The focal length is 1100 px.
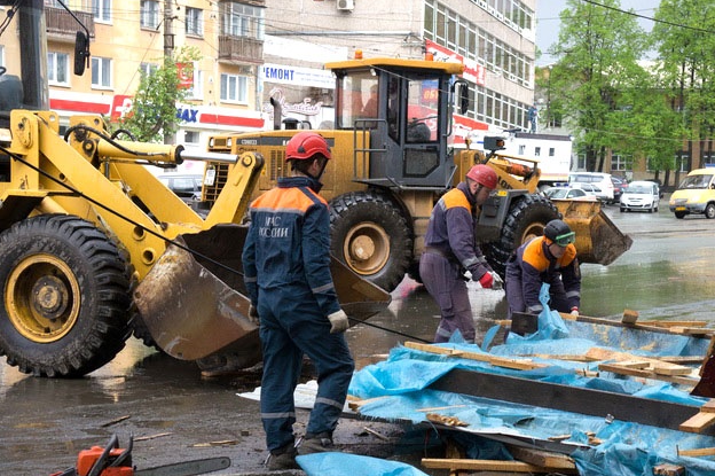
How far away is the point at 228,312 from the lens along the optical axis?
8027mm

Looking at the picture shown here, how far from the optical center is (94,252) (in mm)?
8591

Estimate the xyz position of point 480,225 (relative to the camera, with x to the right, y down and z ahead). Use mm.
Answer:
(1643, -168, 14574)

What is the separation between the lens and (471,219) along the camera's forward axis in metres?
8.65

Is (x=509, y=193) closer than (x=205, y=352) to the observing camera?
No

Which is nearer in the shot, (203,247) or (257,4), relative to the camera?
(203,247)

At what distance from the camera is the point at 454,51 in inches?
2079

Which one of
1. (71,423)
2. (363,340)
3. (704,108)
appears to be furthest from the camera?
(704,108)

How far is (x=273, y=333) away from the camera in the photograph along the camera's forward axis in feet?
20.6

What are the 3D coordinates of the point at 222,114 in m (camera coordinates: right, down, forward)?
(-5.48, -5.05, 45.38)

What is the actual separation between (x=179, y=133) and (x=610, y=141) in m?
30.4

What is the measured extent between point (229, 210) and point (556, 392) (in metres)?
4.27

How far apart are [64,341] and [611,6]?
58.9 meters

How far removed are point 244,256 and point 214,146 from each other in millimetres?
8349

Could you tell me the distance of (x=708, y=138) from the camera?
206ft

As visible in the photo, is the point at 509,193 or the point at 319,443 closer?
the point at 319,443

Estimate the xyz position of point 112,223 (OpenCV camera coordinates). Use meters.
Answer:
(-1.98, -0.12, 9.02)

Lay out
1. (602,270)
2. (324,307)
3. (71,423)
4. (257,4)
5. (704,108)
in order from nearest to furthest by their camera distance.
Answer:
1. (324,307)
2. (71,423)
3. (602,270)
4. (257,4)
5. (704,108)

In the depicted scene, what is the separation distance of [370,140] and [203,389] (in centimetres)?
629

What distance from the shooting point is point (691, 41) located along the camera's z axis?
2415 inches

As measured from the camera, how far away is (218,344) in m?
8.11

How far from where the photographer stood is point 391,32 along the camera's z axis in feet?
156

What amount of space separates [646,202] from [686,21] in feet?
66.3
